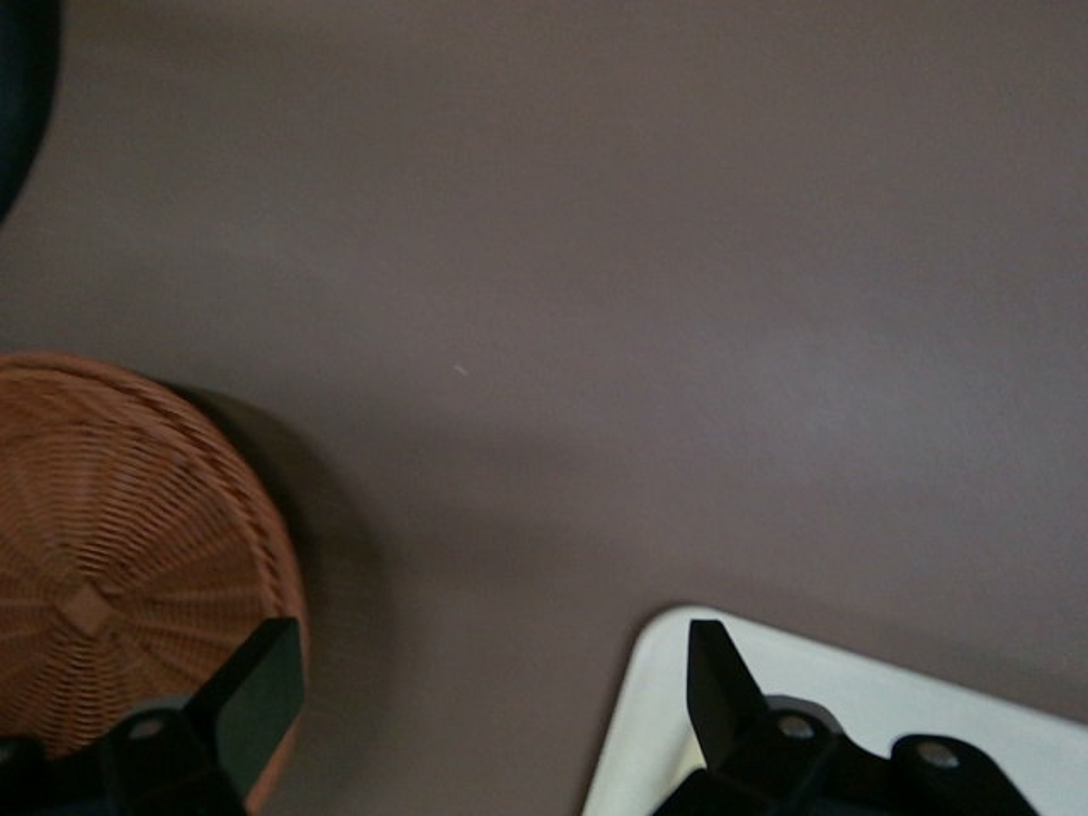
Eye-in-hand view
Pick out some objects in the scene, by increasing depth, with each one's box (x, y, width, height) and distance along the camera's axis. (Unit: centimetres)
- white tray: [583, 607, 505, 209]; 36.6 cm
- brown wicker basket: [0, 354, 306, 402]; 37.6 cm

